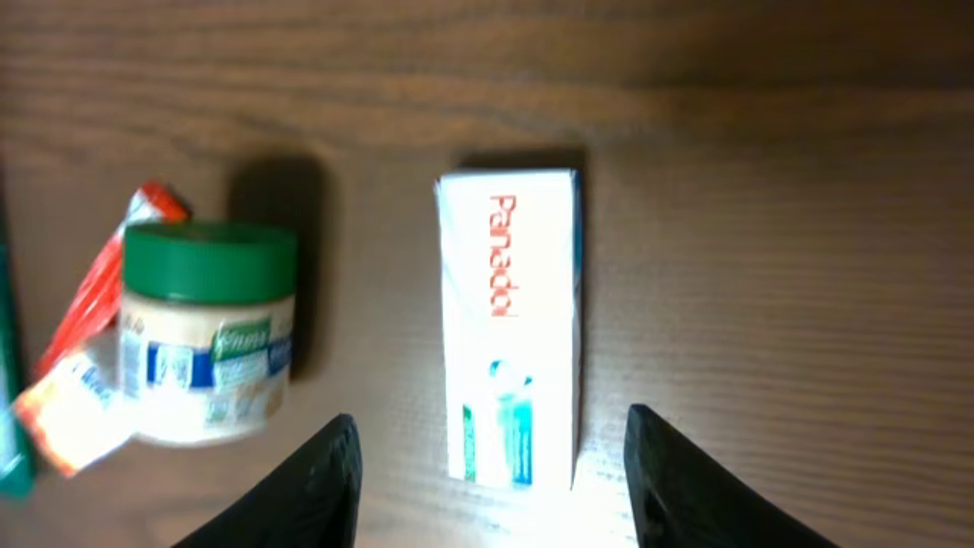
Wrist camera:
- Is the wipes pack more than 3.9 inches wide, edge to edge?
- no
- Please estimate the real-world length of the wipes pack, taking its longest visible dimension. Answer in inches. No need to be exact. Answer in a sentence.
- I make the wipes pack about 5 inches.
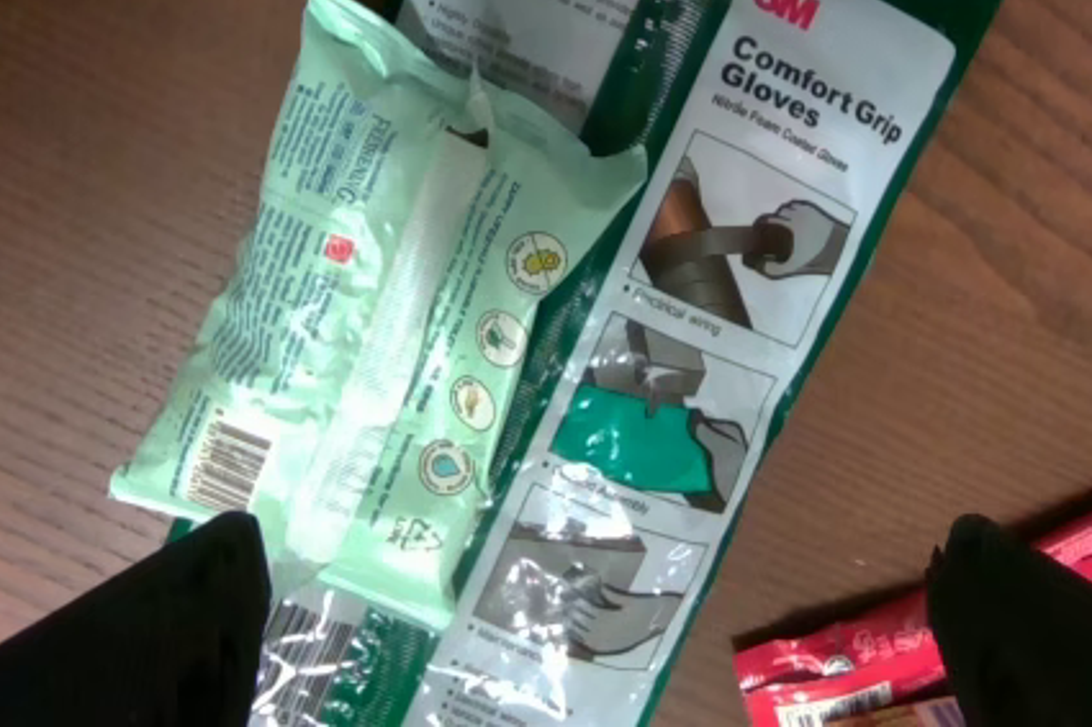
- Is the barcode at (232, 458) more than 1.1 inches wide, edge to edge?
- no
